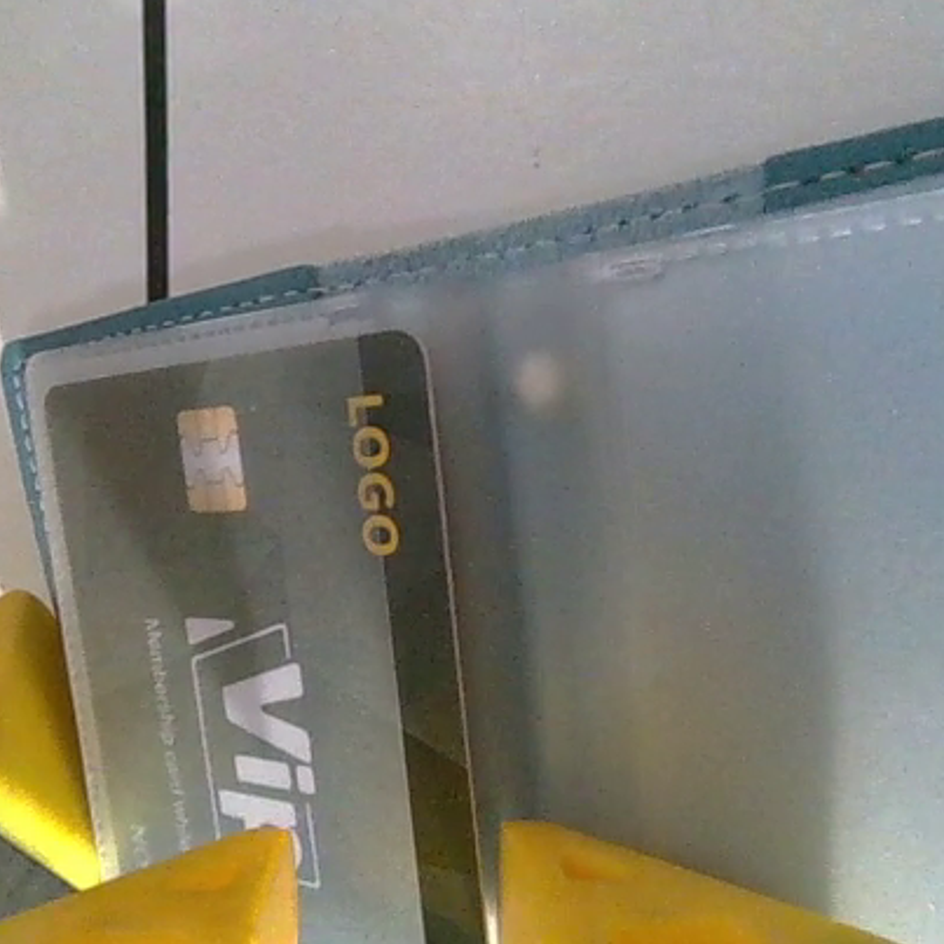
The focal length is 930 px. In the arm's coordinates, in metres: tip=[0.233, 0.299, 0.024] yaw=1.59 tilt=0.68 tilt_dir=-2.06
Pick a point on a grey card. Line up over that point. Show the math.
Grey card: pixel (258, 640)
Going straight down, the gripper lands at: (413, 857)
Gap right in the image: about -0.019 m
Gap up in the image: about 0.021 m
Image right, in the arm's axes = (cos(yaw), sin(yaw)) = (cos(1.59), sin(1.59)) = (-0.019, 1.000)
Image up, in the arm's axes = (-sin(yaw), cos(yaw)) = (-1.000, -0.019)
Move = gap right * image right + gap up * image up = -0.019 * (-0.019, 1.000) + 0.021 * (-1.000, -0.019) = (-0.021, -0.019) m
New position = tip + move = (0.233, 0.299) + (-0.021, -0.019) = (0.212, 0.280) m
Distance to move = sqrt((-0.021)^2 + (-0.019)^2) = 0.028 m
Already lined up (within 0.02 m)? 0.028 >= 0.02, so no
